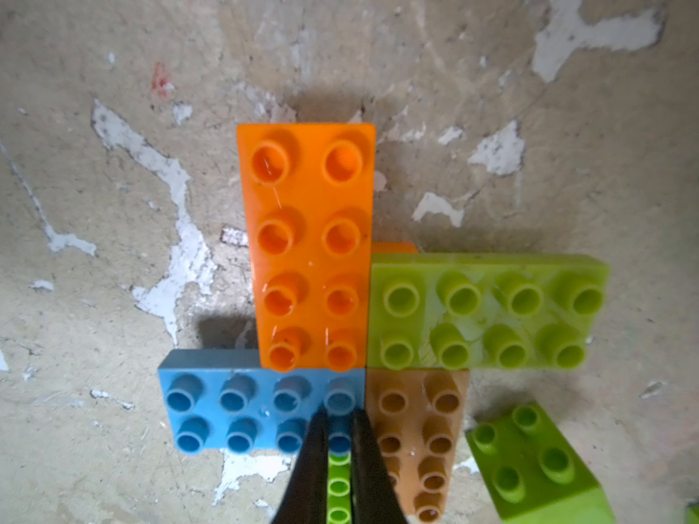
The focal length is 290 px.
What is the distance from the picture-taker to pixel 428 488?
10.2 centimetres

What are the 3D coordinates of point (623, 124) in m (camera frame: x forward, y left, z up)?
(0.088, -0.078, 0.037)

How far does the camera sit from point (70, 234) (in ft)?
0.299

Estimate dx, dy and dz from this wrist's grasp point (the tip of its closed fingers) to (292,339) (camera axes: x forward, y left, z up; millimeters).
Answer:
(-16, 11, 31)

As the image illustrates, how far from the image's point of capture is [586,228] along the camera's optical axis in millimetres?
98

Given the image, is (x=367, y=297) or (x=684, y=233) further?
(x=684, y=233)

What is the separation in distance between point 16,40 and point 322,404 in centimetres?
12.7

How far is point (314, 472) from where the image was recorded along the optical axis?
0.227 feet

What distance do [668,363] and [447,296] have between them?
107mm

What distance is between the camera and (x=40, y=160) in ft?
0.274

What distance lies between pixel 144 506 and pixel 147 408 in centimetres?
5.9

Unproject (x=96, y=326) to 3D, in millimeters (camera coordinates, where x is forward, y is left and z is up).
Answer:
(103, 92, -22)

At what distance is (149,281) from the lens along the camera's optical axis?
9.8 cm

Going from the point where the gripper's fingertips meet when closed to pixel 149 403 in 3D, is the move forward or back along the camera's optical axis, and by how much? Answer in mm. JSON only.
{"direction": "forward", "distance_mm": 20}

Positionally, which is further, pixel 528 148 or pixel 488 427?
pixel 488 427

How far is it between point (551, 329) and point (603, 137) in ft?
0.178

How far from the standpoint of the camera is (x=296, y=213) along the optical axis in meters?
0.071

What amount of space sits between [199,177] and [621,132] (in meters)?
0.124

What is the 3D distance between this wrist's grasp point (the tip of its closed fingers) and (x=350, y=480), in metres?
0.025

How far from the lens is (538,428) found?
113 mm

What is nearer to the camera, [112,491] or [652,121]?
[652,121]

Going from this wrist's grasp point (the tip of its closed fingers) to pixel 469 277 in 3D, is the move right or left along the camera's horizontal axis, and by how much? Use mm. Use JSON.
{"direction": "right", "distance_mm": 36}

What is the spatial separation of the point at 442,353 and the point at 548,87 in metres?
0.075

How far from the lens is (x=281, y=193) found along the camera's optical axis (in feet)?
0.226

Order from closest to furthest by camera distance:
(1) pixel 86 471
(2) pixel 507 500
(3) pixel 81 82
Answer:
1. (3) pixel 81 82
2. (2) pixel 507 500
3. (1) pixel 86 471

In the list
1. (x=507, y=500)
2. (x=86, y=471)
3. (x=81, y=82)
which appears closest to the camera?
(x=81, y=82)

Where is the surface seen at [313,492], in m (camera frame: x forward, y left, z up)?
(0.064, 0.008, -0.047)
